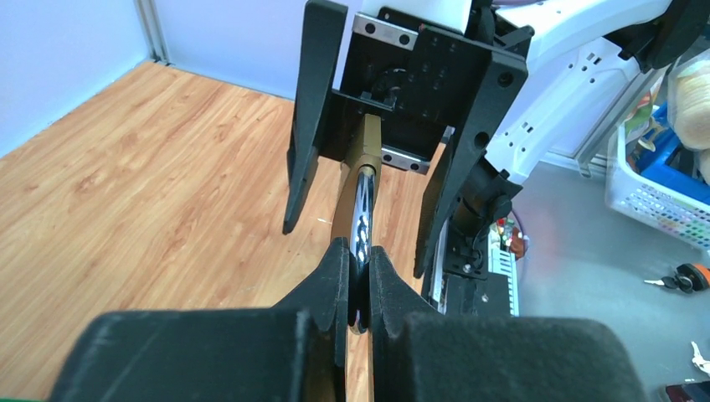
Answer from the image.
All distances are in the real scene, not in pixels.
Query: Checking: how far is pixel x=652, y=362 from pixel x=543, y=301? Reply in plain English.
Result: Just about 6.3 inches.
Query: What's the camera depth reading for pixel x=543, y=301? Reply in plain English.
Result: Depth: 21.6 inches.
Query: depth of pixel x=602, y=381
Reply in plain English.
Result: That's 1.2 inches.
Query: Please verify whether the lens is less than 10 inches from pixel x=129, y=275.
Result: no
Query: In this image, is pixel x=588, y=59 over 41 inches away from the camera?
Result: no
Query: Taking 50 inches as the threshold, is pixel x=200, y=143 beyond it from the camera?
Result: no
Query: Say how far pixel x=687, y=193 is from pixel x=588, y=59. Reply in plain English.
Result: Approximately 16.5 inches.
